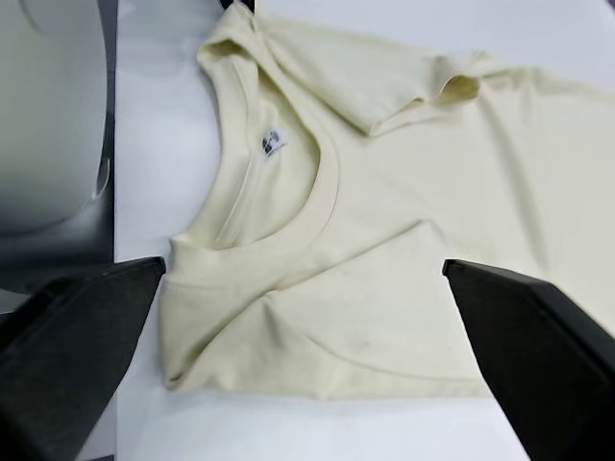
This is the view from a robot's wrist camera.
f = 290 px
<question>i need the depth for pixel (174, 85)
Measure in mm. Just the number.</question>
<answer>203</answer>
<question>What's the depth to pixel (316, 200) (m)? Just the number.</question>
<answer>0.200</answer>
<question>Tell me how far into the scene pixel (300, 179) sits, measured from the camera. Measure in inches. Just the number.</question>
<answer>8.0</answer>
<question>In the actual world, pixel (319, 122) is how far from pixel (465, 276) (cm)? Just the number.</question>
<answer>17.3</answer>
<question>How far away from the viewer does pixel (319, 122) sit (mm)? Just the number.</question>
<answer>224</answer>
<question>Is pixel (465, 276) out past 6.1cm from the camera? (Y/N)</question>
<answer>Y.</answer>
